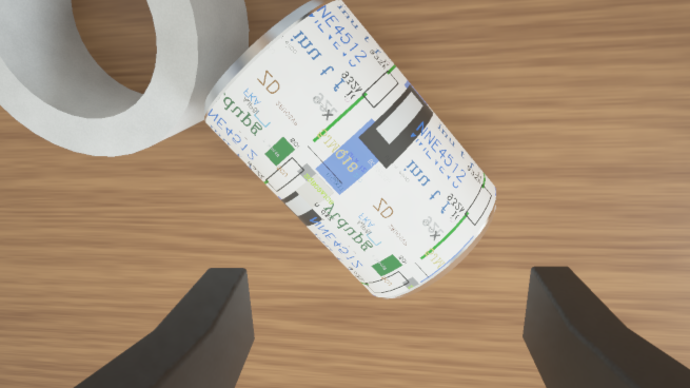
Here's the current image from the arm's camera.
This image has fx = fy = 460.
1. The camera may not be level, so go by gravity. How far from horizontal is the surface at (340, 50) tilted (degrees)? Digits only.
55
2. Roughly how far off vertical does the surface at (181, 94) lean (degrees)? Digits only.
90
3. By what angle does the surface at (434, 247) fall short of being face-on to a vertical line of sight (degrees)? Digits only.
20
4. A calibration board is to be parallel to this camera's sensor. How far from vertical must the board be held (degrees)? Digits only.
63
